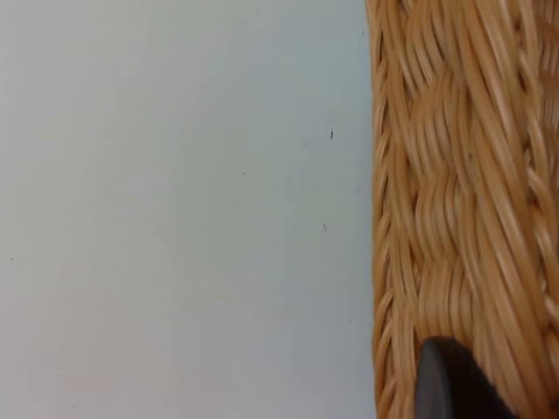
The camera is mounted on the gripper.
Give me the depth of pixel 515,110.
0.118 m
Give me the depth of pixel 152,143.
0.271 m
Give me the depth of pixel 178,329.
0.261 m
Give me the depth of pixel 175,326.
0.261 m
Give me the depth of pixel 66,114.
0.252 m
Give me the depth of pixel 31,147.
0.241 m
